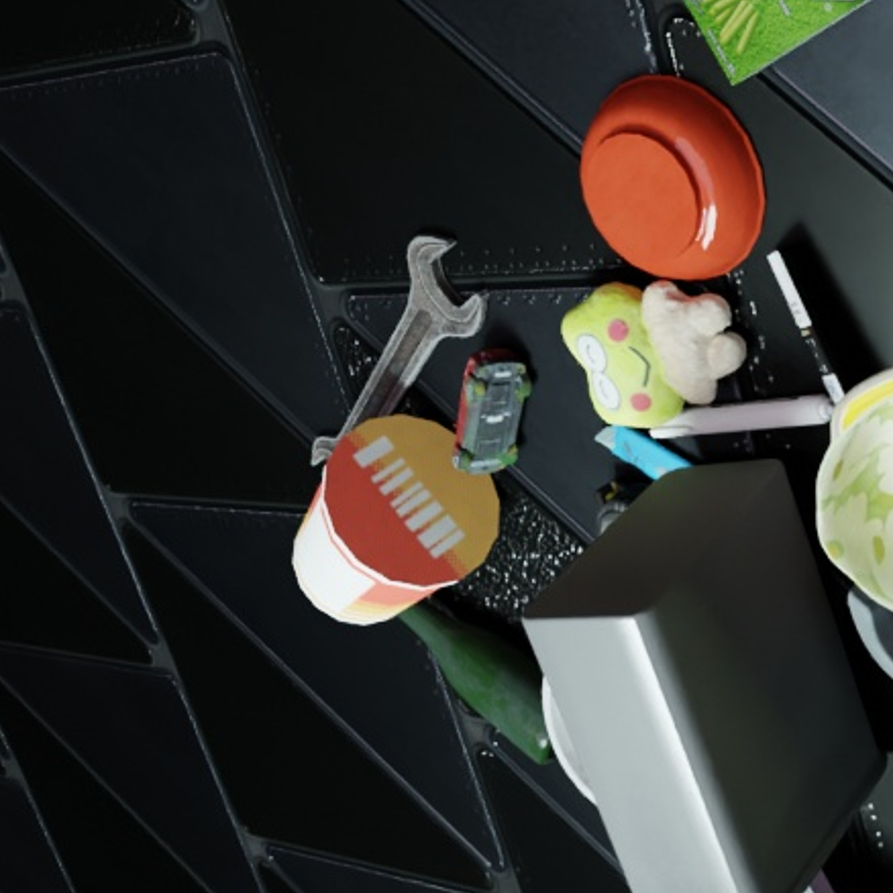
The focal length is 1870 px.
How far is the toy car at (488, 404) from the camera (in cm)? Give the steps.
Endpoints: (502, 349), (480, 474)
Real size ≈ 8.4 cm
Size in the image = √((502 - 480)² + (474 - 349)²) = 127 px
Distance from the camera = focal length · real size / size in the image = 1870 · 8.4 / 127 = 123.7 cm
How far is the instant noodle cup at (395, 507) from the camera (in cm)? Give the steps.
Endpoints: (389, 414), (387, 621)
Real size ≈ 14.4 cm
Size in the image = √((389 - 387)² + (621 - 414)²) = 207 px
Distance from the camera = focal length · real size / size in the image = 1870 · 14.4 / 207 = 130.1 cm
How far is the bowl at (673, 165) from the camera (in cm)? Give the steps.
Endpoints: (670, 75), (670, 281)
Real size ≈ 11.7 cm
Size in the image = 281 - 75 = 206 px
Distance from the camera = focal length · real size / size in the image = 1870 · 11.7 / 206 = 106.2 cm
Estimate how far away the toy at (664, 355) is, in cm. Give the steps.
Endpoints: (564, 346), (746, 346)
Real size ≈ 10.8 cm
Size in the image = 746 - 564 = 182 px
Distance from the camera = focal length · real size / size in the image = 1870 · 10.8 / 182 = 111.0 cm
